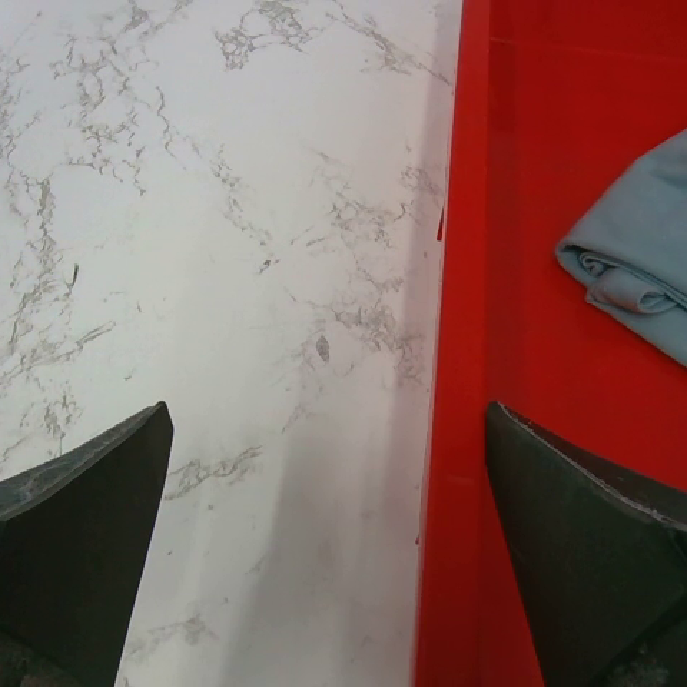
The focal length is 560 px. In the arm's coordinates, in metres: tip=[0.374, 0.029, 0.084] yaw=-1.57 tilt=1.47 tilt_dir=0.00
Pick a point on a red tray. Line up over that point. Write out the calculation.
Red tray: at (574, 85)
Going straight down, the gripper lands at: (320, 514)
Error right in the picture ≈ 0.160 m
Error up in the picture ≈ 0.271 m
Picture right, in the arm's axes = (cos(yaw), sin(yaw)) = (cos(-1.57), sin(-1.57)) = (0.001, -1.000)
Picture up, in the arm's axes = (-sin(yaw), cos(yaw)) = (1.000, 0.001)
Move = error right × picture right + error up × picture up = 0.160 × (0.001, -1.000) + 0.271 × (1.000, 0.001) = (0.271, -0.160) m
Goal = tip + move = (0.374, 0.029) + (0.271, -0.160) = (0.645, -0.131) m
Length of the move = √(0.271² + (-0.160)²) = 0.315 m
Lined up already (within 0.02 m)? 0.315 ≥ 0.02, so no
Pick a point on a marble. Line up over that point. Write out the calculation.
Marble: at (173, 201)
Going straight down, the gripper lands at: (320, 514)
Error right in the picture ≈ -0.079 m
Error up in the picture ≈ 0.164 m
Picture right, in the arm's axes = (cos(yaw), sin(yaw)) = (cos(-1.57), sin(-1.57)) = (0.001, -1.000)
Picture up, in the arm's axes = (-sin(yaw), cos(yaw)) = (1.000, 0.001)
Move = error right × picture right + error up × picture up = -0.079 × (0.001, -1.000) + 0.164 × (1.000, 0.001) = (0.164, 0.079) m
Goal = tip + move = (0.374, 0.029) + (0.164, 0.079) = (0.538, 0.108) m
Length of the move = √(0.164² + 0.079²) = 0.182 m
Lined up already (within 0.02 m)? 0.182 ≥ 0.02, so no
